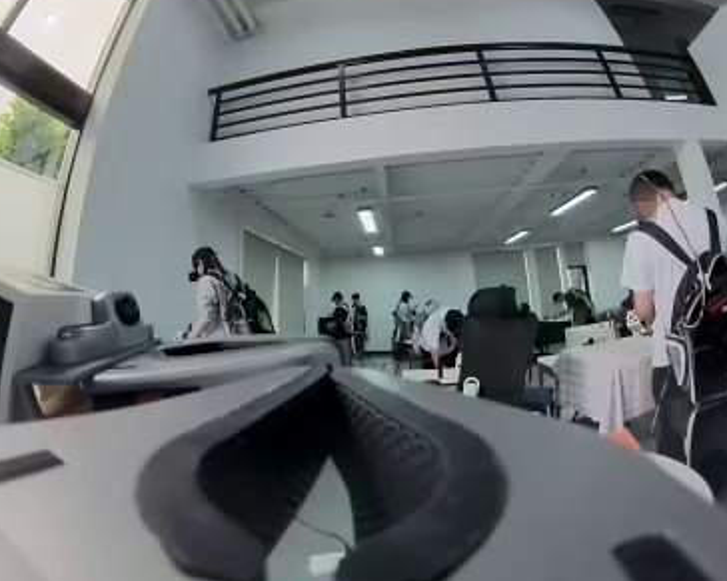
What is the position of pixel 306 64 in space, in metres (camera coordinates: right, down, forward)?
(-0.630, -2.541, 2.777)

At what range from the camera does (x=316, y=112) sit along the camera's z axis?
9.012ft

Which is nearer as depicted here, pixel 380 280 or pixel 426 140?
pixel 426 140

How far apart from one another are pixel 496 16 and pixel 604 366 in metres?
3.68

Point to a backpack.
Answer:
(686,296)

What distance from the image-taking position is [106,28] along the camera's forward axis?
5.082 ft

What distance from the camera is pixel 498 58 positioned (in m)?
2.47

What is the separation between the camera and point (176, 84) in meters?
2.27

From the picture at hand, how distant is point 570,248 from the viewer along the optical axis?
558.0cm

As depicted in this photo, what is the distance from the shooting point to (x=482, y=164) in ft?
10.33

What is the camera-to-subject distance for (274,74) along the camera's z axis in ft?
9.07

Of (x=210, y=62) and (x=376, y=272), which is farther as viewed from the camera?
(x=376, y=272)

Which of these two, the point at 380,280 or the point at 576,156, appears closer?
the point at 576,156

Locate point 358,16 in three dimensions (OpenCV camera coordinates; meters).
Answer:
(-0.006, -3.211, 2.671)

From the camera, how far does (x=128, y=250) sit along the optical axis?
202.2 cm

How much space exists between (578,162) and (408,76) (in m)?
2.39

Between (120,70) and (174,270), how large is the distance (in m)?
1.87

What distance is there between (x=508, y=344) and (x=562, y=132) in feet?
6.65
